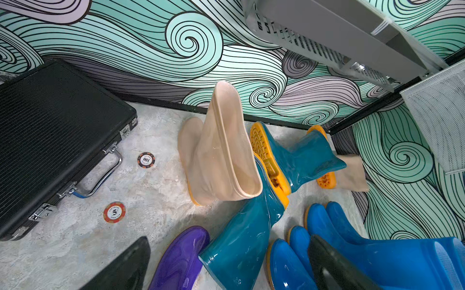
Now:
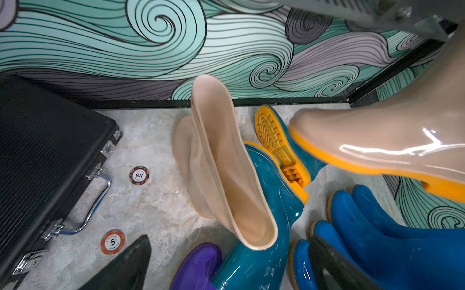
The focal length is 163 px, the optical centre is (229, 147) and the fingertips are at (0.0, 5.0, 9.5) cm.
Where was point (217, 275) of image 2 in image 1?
[205, 250]
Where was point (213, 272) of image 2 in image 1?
[201, 250]
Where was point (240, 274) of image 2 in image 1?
[225, 254]
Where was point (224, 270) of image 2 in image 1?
[212, 247]
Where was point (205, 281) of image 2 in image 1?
[193, 257]
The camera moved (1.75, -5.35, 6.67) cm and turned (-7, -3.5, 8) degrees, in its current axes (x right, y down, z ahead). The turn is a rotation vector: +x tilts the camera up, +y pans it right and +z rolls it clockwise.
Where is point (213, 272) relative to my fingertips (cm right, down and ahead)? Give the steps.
In image 1: (201, 250)
Lens distortion: small
Corrected for the turn = (201, 250) rotated by (7, 3.5, -8) degrees = (225, 226)
Shift in y = 226 − 272 = -46 px
Pixels from centre = 226 − 147 = 79 px
Depth = (focal length × move down − pixels from centre × move ahead) ÷ shift = (163 × (-5.35) − 79 × 6.67) ÷ (-46) = (-872.05 − 526.93) ÷ (-46) = -1398.98 ÷ (-46) = 30.4 cm
Right of the camera ≈ -3.0 cm
Down from the camera ≈ 21.8 cm
Offset = (right, down, depth) − fingertips = (-3.0, 21.8, 30.4) − (0.0, 5.0, 9.5) = (-3.0, 16.8, 20.9) cm
Would the fingertips close on that exact spot? no
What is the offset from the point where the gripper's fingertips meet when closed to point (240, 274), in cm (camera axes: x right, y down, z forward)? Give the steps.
In image 1: (225, 254)
Lens distortion: small
Corrected for the turn = (225, 254) rotated by (7, 3.5, -8) degrees = (248, 227)
Shift in y = 227 − 274 = -47 px
Pixels from centre = 227 − 147 = 80 px
Depth = (focal length × move down − pixels from centre × move ahead) ÷ shift = (163 × (-5.35) − 80 × 6.67) ÷ (-47) = (-872.05 − 533.6) ÷ (-47) = -1405.65 ÷ (-47) = 29.9 cm
Right of the camera ≈ 2.0 cm
Down from the camera ≈ 21.8 cm
Offset = (right, down, depth) − fingertips = (2.0, 21.8, 29.9) − (0.0, 5.0, 9.5) = (2.0, 16.8, 20.4) cm
Would the fingertips close on that exact spot? no
